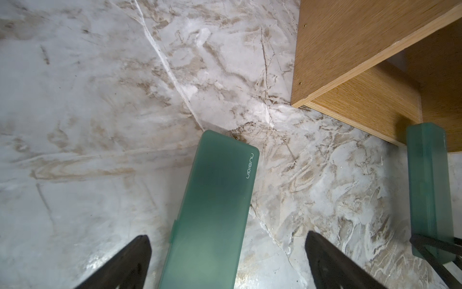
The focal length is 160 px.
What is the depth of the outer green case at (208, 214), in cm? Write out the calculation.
Actual span ≈ 6.7 cm
Edge pixels: (180, 208), (245, 223)
Span in pixels = √((245 − 180)² + (223 − 208)²) = 67 px
Depth = focal length × actual span ÷ span in pixels = 160 × 6.7 ÷ 67 = 16.0 cm
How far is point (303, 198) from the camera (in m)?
0.227
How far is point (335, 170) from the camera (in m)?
0.255
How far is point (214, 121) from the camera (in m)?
0.198
